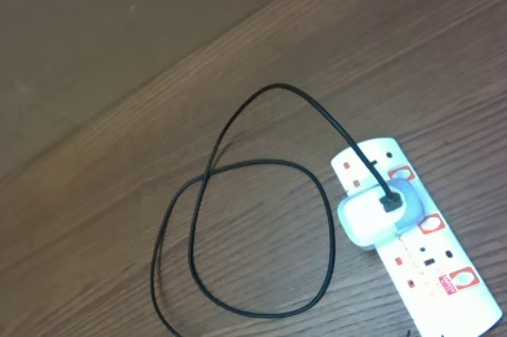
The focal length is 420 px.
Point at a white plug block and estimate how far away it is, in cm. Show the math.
Location: (443, 291)
Edges: (382, 262), (445, 222)
Span in pixels = √((445 - 382)² + (262 - 222)²) = 75 px
Actual span ≈ 6.6 cm
Depth = focal length · actual span / span in pixels = 420 · 6.6 / 75 = 37.0 cm
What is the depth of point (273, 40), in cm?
54.1
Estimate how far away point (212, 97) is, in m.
0.57
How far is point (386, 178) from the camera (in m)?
0.41
